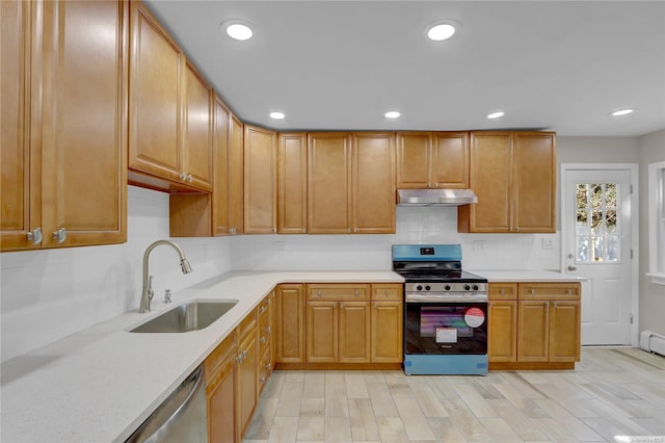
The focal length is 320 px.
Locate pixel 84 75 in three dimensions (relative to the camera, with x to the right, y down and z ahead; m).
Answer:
(-0.86, -0.51, 1.10)

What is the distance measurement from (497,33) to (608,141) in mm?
3078

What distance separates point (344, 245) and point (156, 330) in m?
2.20

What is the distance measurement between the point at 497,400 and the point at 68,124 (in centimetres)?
321

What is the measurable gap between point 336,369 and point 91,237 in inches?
102

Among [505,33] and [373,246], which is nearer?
[505,33]

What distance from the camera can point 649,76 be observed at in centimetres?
223

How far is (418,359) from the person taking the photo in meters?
3.01

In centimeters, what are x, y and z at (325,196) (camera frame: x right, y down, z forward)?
(-7, -27, 339)

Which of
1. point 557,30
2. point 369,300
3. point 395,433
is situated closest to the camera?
point 557,30

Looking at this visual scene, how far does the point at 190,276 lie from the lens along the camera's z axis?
8.66 ft

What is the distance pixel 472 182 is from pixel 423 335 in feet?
5.47

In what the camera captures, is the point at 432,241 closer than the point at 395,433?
No

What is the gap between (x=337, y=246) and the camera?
368cm

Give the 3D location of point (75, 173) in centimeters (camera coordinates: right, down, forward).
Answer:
(-86, -16, 106)

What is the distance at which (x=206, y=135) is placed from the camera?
221cm

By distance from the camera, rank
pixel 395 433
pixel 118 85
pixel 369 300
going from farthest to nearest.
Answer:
pixel 369 300, pixel 395 433, pixel 118 85

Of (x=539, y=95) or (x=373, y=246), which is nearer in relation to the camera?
(x=539, y=95)

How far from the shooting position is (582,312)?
12.2 ft

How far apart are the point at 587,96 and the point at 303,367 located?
3.43 meters

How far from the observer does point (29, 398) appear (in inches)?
37.1

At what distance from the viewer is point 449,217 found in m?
3.68

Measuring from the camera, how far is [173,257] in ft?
7.74
